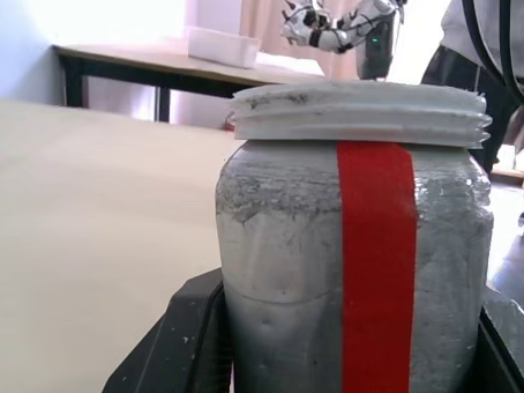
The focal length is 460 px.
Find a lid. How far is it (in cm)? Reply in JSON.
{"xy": [353, 111], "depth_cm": 6.4}
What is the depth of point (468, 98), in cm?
6.9
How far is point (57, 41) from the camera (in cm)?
111.4
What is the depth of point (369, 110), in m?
0.064
